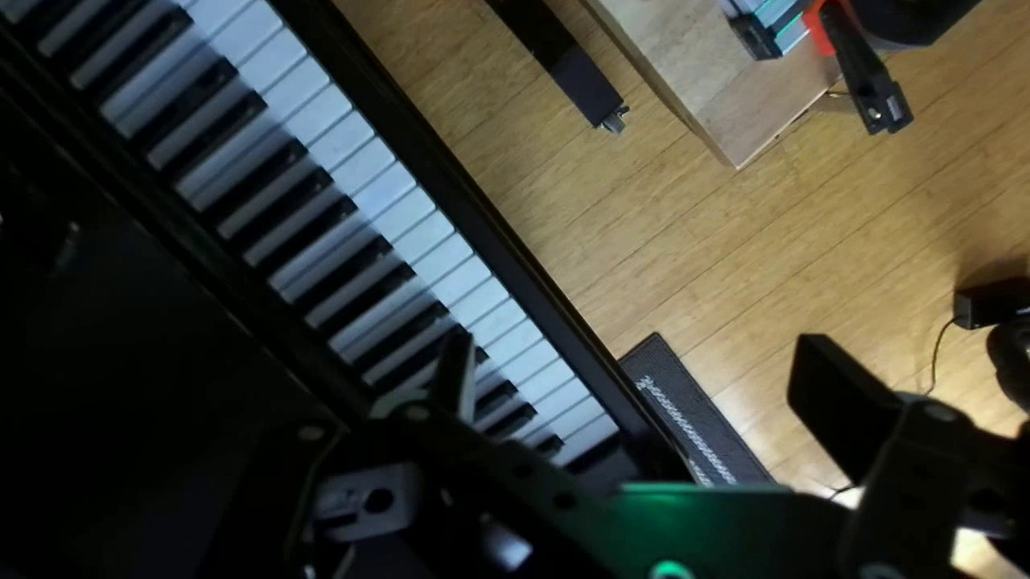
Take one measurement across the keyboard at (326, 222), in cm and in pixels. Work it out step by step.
Physical size ≈ 15.9 cm
Endpoints: (265, 282), (408, 142)
Size in the image = √((408 - 265)² + (282 - 142)²) = 200 px
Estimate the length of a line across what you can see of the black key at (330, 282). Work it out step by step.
Physical size ≈ 9.2 cm
Endpoints: (297, 308), (387, 241)
Size in the image = √((387 - 297)² + (308 - 241)²) = 112 px
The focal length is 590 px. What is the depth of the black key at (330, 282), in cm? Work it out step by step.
Depth = focal length × physical size / size in the image = 590 × 9.2 / 112 = 48.5 cm
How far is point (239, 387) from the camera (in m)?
0.414
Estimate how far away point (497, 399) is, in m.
0.518
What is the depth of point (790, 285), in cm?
135.2
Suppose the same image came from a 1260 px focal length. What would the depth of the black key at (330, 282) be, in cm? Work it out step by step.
Depth = focal length × physical size / size in the image = 1260 × 9.2 / 112 = 103.5 cm
